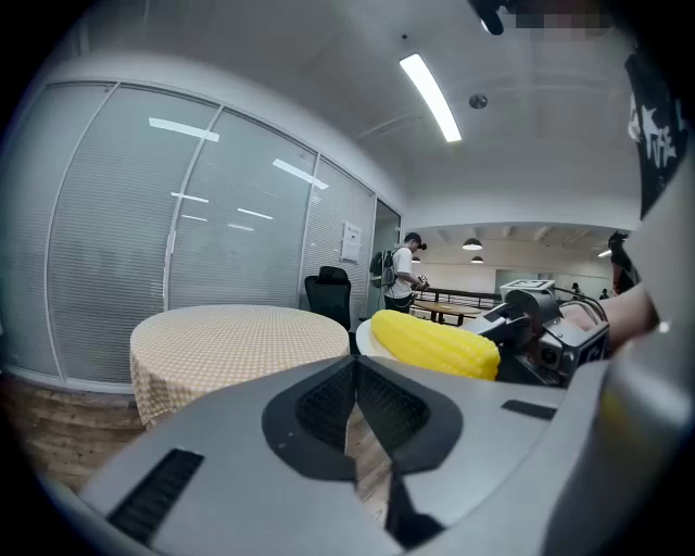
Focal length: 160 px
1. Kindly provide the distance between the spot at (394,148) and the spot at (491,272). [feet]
10.2
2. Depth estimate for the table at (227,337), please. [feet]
1.7
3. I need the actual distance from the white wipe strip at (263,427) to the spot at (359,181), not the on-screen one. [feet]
Not visible
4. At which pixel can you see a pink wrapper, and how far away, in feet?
Not in view
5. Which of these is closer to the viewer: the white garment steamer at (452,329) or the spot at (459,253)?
No white garment steamer visible
